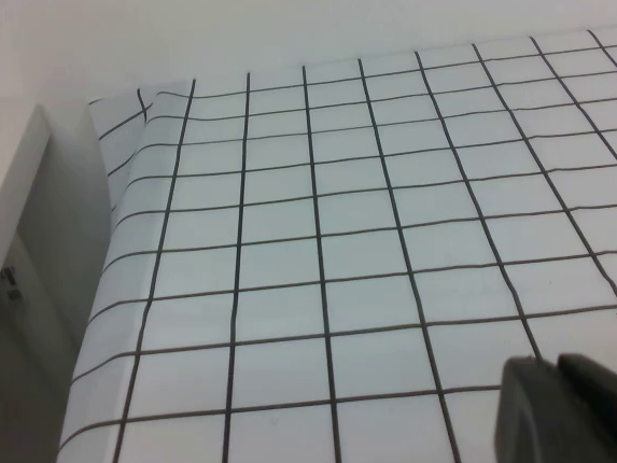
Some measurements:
If you measured from the camera, would pixel column 411, row 206 or pixel column 95, row 72 be closer?
A: pixel column 95, row 72
B: pixel column 411, row 206
B: pixel column 411, row 206
Taking depth into account, what's the distance between pixel column 95, row 72 and pixel column 411, row 206?
A: 12.2 inches
B: 25.5 inches
A: 12.2 inches
In three-dimensional space, how far apart are pixel column 188, row 299 and pixel column 207, row 187?
A: 4.2 inches
B: 6.2 inches
C: 2.0 inches
D: 2.9 inches
A: 4.2 inches
